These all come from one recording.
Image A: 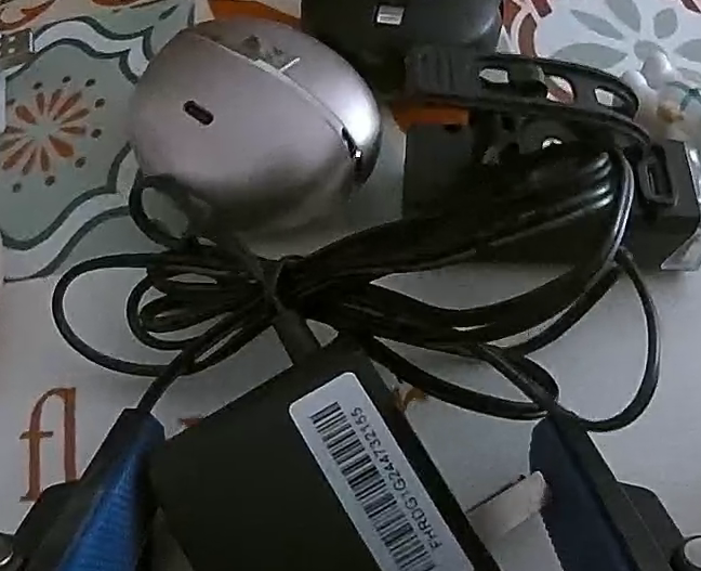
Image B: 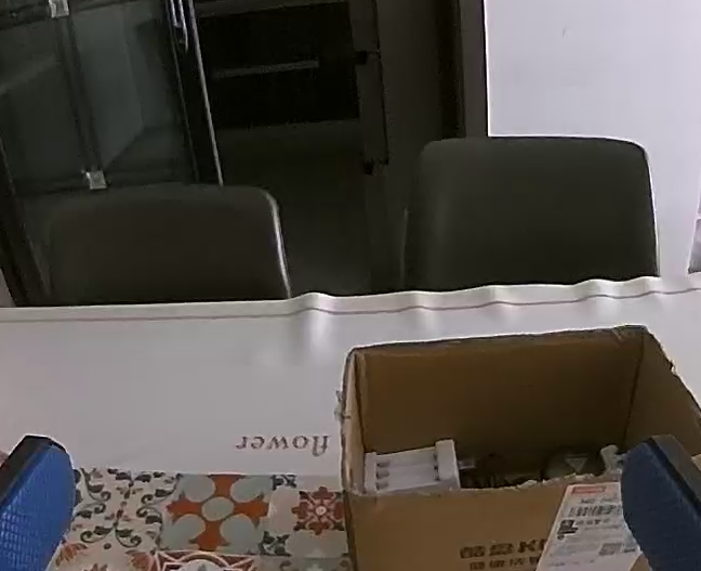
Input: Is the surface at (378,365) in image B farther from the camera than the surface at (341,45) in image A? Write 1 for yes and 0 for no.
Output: 1
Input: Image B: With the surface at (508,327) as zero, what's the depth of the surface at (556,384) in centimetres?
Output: -25.0 cm
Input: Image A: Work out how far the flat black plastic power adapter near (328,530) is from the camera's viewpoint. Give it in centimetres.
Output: 9.5 cm
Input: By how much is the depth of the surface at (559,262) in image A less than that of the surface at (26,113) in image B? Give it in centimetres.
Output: 157.8 cm
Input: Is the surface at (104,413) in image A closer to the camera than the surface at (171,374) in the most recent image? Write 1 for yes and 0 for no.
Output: 1
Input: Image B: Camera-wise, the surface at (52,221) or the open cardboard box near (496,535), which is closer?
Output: The open cardboard box near (496,535)
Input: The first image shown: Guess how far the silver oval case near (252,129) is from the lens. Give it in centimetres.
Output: 13.5 cm
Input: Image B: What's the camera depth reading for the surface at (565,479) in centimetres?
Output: 36.1 cm
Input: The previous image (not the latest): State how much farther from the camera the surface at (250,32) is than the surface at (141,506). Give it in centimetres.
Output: 4.5 cm
